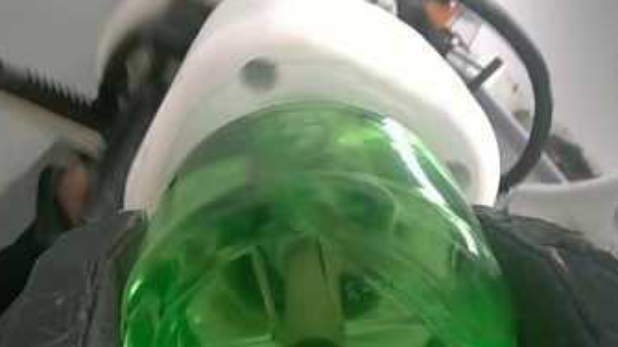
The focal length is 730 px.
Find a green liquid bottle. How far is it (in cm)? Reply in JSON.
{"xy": [321, 329], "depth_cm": 8.1}
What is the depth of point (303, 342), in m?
0.081
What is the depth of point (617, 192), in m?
0.313
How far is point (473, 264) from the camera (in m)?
0.080
